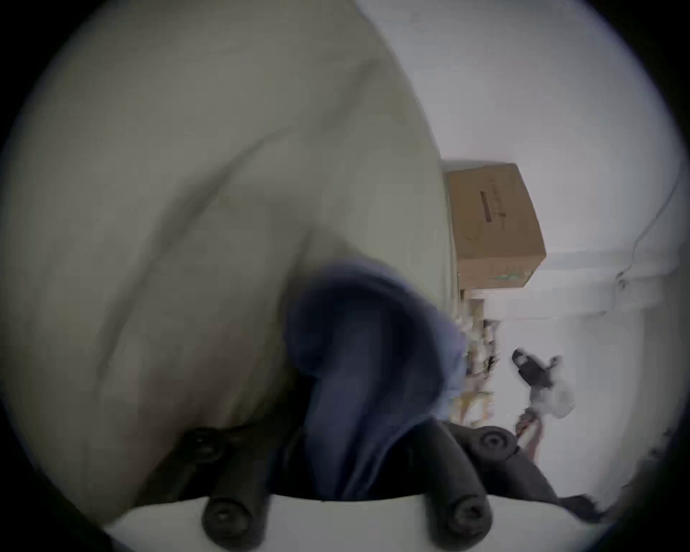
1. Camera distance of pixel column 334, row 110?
roughly 5.5 inches
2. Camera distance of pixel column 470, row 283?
roughly 45.5 inches
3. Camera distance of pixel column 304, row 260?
roughly 4.2 inches
